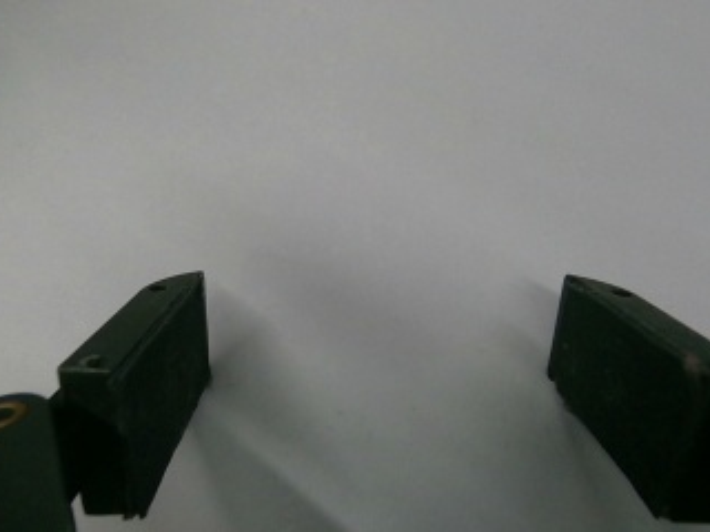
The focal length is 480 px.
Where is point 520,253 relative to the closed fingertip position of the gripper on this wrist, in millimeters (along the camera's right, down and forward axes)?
(37, -9, 8)

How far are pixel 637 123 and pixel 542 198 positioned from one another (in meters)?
0.043

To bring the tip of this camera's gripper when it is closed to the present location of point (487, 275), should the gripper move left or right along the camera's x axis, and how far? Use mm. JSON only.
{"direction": "right", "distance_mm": 28}

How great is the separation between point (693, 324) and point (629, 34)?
105 millimetres

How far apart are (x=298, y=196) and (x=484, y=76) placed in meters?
0.073

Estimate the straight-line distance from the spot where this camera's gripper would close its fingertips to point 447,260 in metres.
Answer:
0.021

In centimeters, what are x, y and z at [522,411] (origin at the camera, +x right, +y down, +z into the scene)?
(3.5, 3.0, 10.2)

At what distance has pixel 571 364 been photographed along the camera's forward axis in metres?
0.086

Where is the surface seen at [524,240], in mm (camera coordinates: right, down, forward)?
(42, -6, 122)

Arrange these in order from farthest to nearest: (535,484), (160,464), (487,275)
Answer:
(487,275) → (535,484) → (160,464)

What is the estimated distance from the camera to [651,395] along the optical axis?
6.7cm

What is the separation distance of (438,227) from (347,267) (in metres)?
0.026

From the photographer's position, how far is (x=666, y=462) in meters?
0.063

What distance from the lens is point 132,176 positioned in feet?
0.422

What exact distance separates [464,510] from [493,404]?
22 millimetres

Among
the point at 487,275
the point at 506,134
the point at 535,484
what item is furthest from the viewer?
the point at 506,134

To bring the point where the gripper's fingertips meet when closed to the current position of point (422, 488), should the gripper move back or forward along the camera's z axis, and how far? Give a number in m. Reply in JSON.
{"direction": "back", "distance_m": 0.019}

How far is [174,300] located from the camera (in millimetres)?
73

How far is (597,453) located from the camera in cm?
9.8

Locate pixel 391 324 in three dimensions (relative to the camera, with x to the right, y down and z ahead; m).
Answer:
(0.008, 0.013, 0.110)

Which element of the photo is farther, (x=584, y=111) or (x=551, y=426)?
(x=584, y=111)

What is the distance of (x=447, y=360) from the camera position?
0.106 meters

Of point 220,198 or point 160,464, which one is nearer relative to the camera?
point 160,464

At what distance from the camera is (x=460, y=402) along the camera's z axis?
10.2 cm

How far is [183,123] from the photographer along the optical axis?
13.8 centimetres

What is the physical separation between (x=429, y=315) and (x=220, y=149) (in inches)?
2.90
